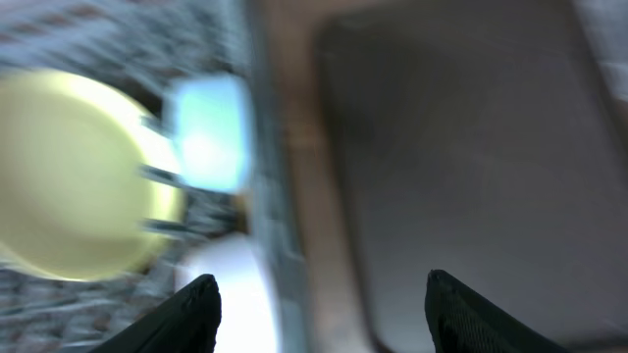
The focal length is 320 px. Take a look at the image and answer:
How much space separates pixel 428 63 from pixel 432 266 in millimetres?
230

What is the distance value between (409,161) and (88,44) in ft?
1.383

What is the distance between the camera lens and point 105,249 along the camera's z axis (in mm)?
294

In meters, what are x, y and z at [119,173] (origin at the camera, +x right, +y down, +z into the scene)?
(-0.201, -0.005, 0.322)

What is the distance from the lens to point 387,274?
13.02 inches

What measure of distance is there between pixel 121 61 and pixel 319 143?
28.0 centimetres

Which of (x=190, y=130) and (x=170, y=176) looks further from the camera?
(x=170, y=176)

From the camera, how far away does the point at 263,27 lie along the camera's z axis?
0.370 metres

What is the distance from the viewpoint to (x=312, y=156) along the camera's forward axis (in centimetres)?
37.5

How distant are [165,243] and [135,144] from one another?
0.386 feet

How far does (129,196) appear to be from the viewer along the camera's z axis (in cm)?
32.6

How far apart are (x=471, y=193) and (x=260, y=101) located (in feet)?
0.770

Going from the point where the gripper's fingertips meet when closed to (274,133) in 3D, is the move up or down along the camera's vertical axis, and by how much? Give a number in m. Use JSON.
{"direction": "up", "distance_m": 0.078}

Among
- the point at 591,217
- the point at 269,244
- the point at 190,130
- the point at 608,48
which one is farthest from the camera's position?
the point at 608,48

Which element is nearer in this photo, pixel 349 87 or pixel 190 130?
pixel 190 130

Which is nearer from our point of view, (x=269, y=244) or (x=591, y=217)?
(x=269, y=244)

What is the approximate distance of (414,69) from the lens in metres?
0.373

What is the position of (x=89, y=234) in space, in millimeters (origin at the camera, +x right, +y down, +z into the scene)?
(-212, 53, 294)

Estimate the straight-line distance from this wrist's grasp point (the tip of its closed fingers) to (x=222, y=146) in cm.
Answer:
20.7

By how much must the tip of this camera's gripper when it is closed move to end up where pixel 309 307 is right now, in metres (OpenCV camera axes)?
(-0.006, 0.097, 0.224)

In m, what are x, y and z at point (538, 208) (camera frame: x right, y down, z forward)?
(0.223, 0.031, 0.318)

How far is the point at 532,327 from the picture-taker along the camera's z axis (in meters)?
0.298

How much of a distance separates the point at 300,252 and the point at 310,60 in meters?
0.238

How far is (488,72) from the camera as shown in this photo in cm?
35.7

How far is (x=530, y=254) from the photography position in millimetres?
311

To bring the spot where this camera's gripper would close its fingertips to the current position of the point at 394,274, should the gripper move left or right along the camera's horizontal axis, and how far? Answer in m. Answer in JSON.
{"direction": "right", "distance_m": 0.082}

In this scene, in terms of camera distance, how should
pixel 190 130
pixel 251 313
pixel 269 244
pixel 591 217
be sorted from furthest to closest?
pixel 591 217 → pixel 190 130 → pixel 269 244 → pixel 251 313
